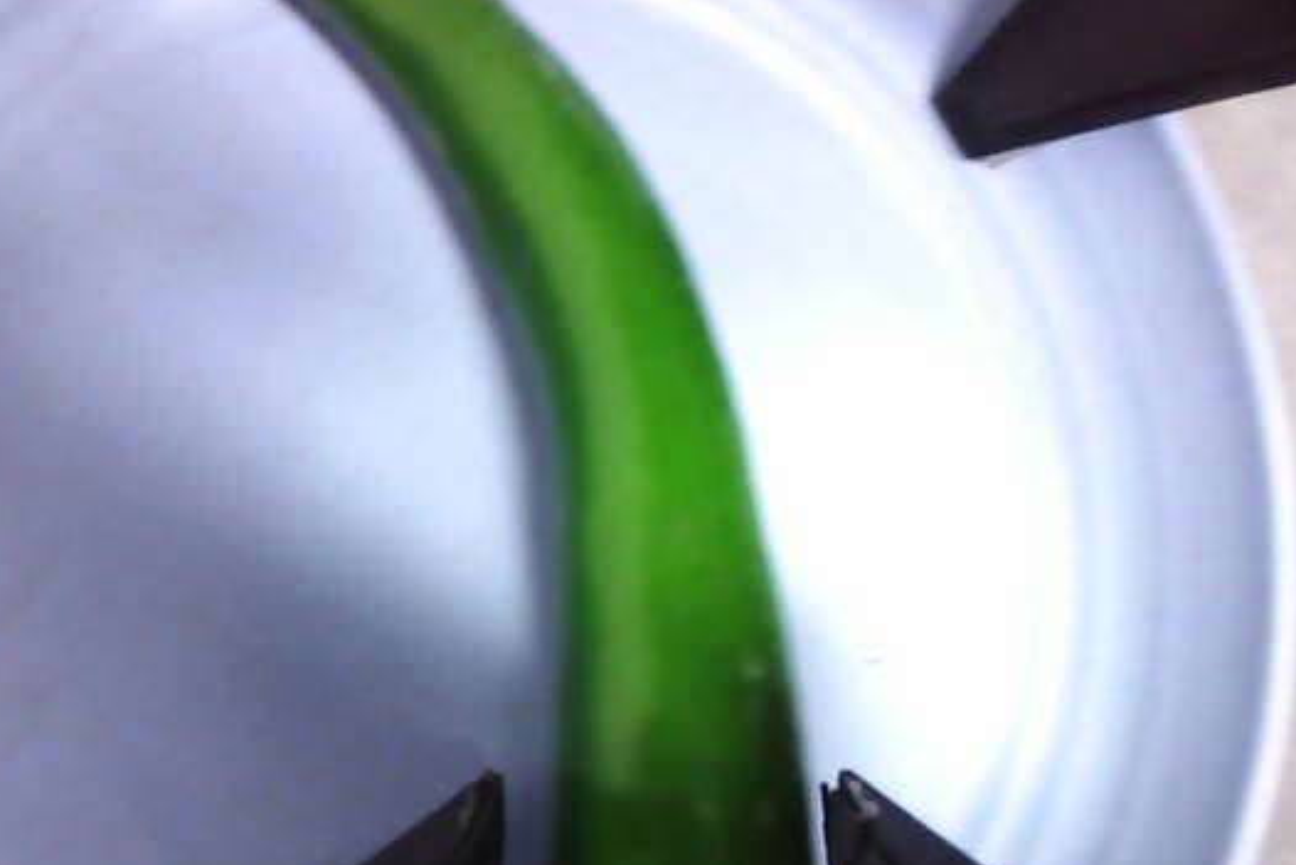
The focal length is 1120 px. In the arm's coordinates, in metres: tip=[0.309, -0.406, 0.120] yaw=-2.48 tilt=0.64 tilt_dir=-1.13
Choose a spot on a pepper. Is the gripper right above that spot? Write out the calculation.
Pepper: pixel (651, 612)
Spot straight below the gripper: (627, 830)
Error right in the picture ≈ 0.004 m
Error up in the picture ≈ 0.035 m
Picture right, in the arm's axes = (cos(yaw), sin(yaw)) = (cos(-2.48), sin(-2.48)) = (-0.789, -0.614)
Picture up, in the arm's axes = (-sin(yaw), cos(yaw)) = (0.614, -0.789)
Move = error right * picture right + error up * picture up = 0.004 * (-0.789, -0.614) + 0.035 * (0.614, -0.789) = (0.018, -0.030) m
Goal = tip + move = (0.309, -0.406) + (0.018, -0.030) = (0.327, -0.436) m
Length of the move = sqrt(0.018^2 + (-0.030)^2) = 0.035 m
Lined up (within 0.02 m)? 0.035 >= 0.02, so no
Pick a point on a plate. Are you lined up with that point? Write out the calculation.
Plate: pixel (1021, 486)
Spot straight below the gripper: (627, 830)
Error right in the picture ≈ 0.072 m
Error up in the picture ≈ 0.062 m
Picture right, in the arm's axes = (cos(yaw), sin(yaw)) = (cos(-2.48), sin(-2.48)) = (-0.789, -0.614)
Picture up, in the arm's axes = (-sin(yaw), cos(yaw)) = (0.614, -0.789)
Move = error right * picture right + error up * picture up = 0.072 * (-0.789, -0.614) + 0.062 * (0.614, -0.789) = (-0.019, -0.093) m
Goal = tip + move = (0.309, -0.406) + (-0.019, -0.093) = (0.290, -0.499) m
Length of the move = sqrt((-0.019)^2 + (-0.093)^2) = 0.095 m
Lined up (within 0.02 m)? 0.095 >= 0.02, so no
